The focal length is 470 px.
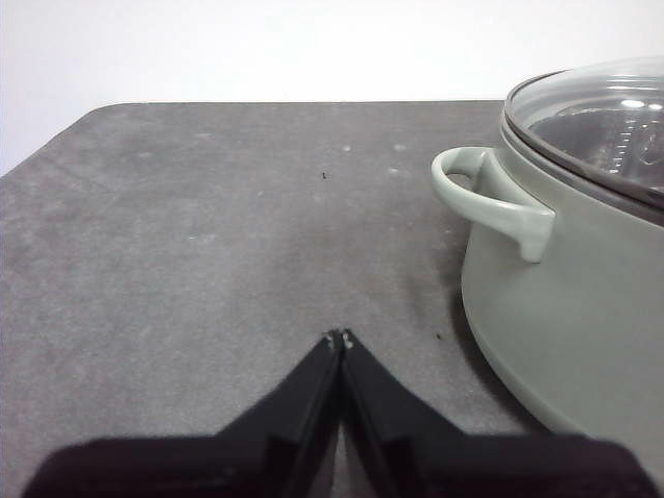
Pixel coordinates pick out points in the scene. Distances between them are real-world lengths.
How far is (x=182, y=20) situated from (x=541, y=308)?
68.0 cm

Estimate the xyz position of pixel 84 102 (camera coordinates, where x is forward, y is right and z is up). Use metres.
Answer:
(0.752, -0.387, 0.230)

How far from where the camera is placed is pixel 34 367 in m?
0.28

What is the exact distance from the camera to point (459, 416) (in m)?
0.25

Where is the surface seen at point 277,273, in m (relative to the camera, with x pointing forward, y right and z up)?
(0.362, -0.041, -0.019)

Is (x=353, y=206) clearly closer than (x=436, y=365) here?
No

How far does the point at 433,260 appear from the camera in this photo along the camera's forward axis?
0.37 meters

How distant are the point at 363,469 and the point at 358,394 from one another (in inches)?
0.55

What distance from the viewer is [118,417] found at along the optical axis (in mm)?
254

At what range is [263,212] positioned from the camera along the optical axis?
1.465 feet

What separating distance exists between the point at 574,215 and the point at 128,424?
0.772 ft

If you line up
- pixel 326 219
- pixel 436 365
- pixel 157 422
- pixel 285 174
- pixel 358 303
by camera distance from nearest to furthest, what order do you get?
pixel 157 422
pixel 436 365
pixel 358 303
pixel 326 219
pixel 285 174

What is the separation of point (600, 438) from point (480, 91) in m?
0.67

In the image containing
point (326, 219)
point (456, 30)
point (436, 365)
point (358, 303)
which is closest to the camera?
point (436, 365)

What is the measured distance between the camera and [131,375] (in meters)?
0.28

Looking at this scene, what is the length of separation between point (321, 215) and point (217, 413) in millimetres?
226

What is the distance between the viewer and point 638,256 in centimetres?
16.4

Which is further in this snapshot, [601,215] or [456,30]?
[456,30]

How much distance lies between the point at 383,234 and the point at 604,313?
240mm

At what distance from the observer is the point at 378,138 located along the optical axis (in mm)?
615

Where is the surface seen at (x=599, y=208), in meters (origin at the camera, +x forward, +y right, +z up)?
(0.172, 0.098, 0.015)

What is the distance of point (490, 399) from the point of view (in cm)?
26.1

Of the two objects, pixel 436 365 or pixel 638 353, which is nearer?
pixel 638 353
